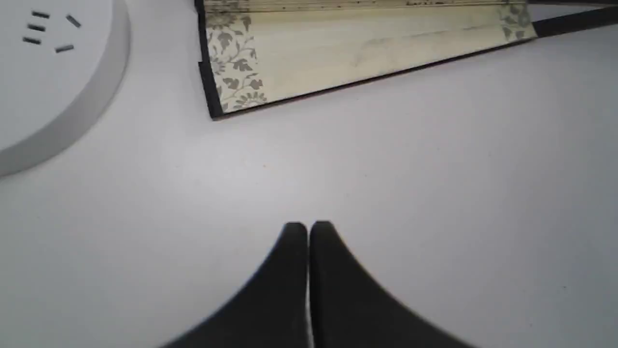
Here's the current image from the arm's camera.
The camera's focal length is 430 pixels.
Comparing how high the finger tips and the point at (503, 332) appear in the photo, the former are higher.
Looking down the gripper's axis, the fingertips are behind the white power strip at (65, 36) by 9.8 cm.
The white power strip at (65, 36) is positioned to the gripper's left.
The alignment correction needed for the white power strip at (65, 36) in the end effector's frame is 10.7 cm left and 4.9 cm up.
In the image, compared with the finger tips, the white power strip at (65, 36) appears higher.
